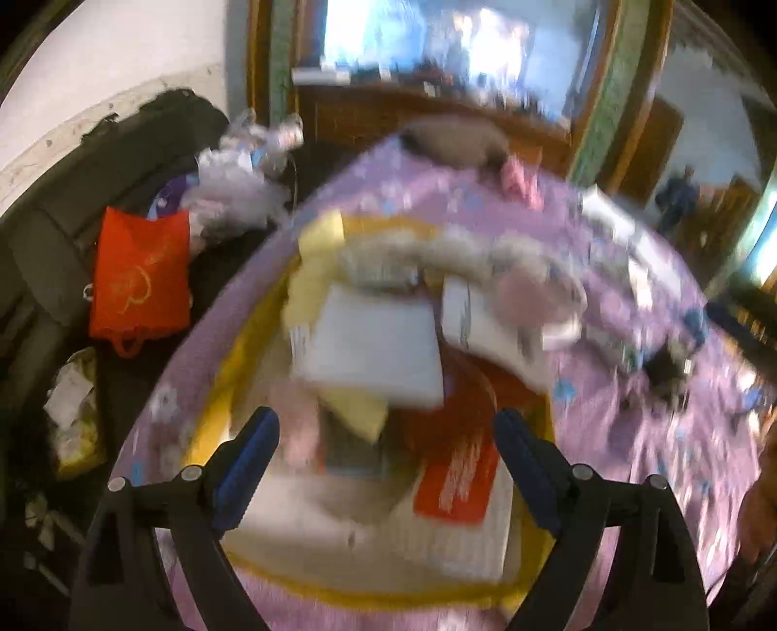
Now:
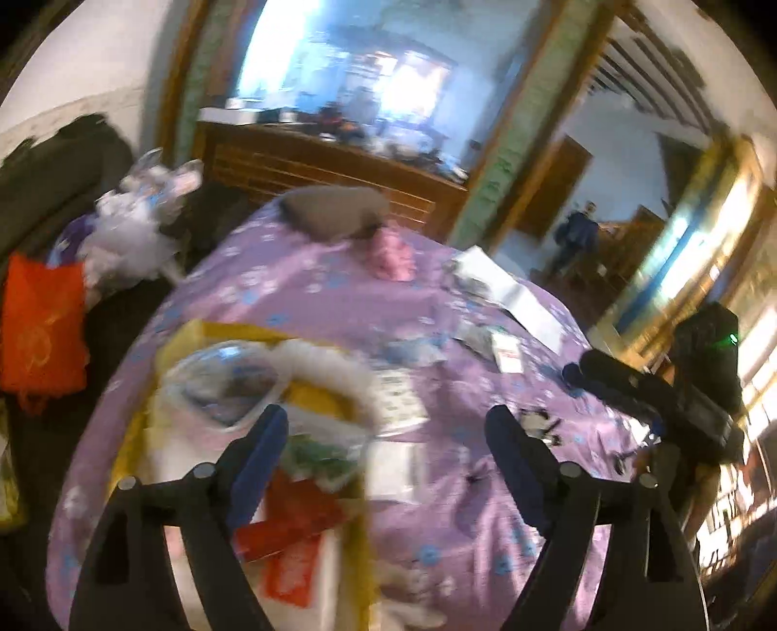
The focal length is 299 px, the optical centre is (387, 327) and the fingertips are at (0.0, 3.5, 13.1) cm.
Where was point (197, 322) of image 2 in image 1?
[340, 217]
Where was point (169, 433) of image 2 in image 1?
[323, 305]
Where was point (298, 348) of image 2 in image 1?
[459, 238]
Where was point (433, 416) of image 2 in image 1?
[583, 334]
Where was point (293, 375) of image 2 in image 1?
[454, 263]
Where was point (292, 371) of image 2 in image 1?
[454, 259]
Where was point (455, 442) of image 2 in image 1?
[606, 364]
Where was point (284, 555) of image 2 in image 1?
[445, 459]
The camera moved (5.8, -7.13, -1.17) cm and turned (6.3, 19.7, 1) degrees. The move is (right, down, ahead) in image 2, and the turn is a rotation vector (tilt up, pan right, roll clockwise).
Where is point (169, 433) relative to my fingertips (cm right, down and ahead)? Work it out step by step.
In image 1: (323, 305)
Lens distortion: too large to triangulate
Estimated depth ~ 16.9 cm
Right of the camera ~ -16.2 cm
Down from the camera ~ 7.9 cm
Offset = (right, down, depth) - fingertips = (-16.2, 7.9, 16.9) - (0.0, 3.5, 13.1) = (-16.2, 4.4, 3.8) cm
Would the fingertips close on that exact spot? no
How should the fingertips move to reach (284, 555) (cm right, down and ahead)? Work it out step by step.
In image 1: (445, 459)
Lens distortion: too large to triangulate
Estimated depth ~ 15.4 cm
Right of the camera ~ -7.2 cm
Down from the camera ~ 15.9 cm
Offset = (right, down, depth) - fingertips = (-7.2, 15.9, 15.4) - (0.0, 3.5, 13.1) = (-7.2, 12.4, 2.3) cm
Would the fingertips close on that exact spot? no
